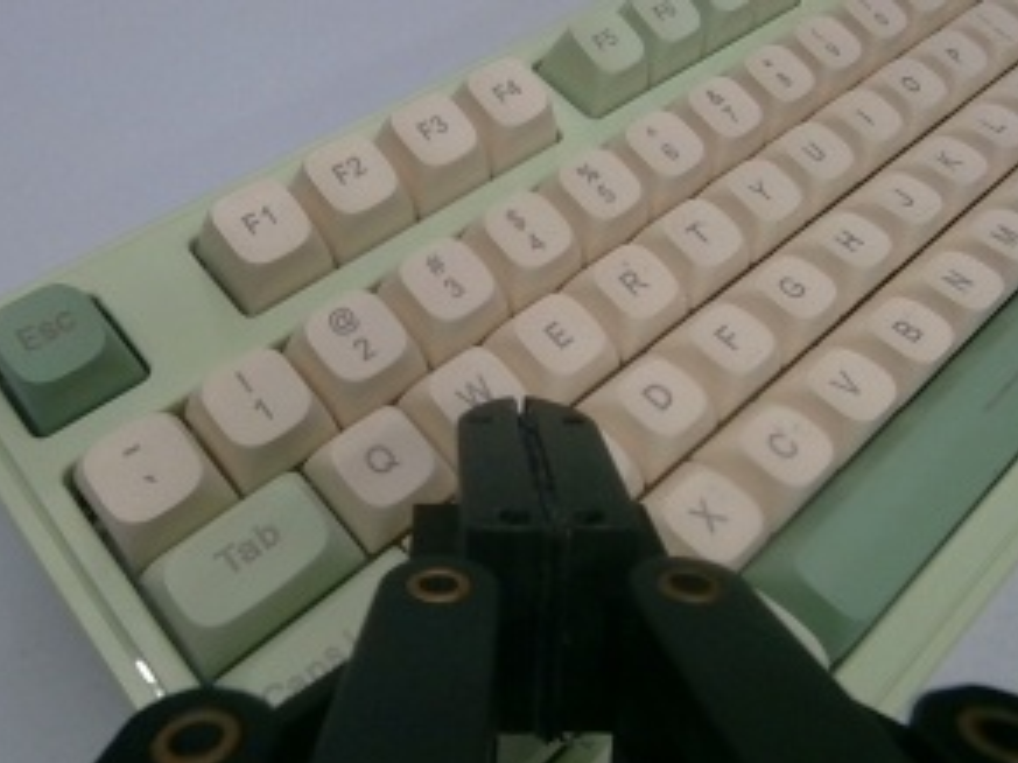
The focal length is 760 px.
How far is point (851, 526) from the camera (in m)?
0.12
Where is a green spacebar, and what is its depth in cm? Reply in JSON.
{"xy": [834, 568], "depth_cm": 11.4}
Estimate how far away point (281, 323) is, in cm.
13.0
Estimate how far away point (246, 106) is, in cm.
19.9
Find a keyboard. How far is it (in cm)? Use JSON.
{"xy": [778, 225], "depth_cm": 14.8}
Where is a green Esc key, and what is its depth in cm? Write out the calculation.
Position in the image: (61, 358)
Endpoints: (24, 294), (92, 409)
Size in the image = √((92 − 24)² + (409 − 294)²) = 134 px
Physical size ≈ 2.0 cm
Distance from the camera = focal length × physical size ÷ size in the image = 760 × 2.0 ÷ 134 = 11.3 cm
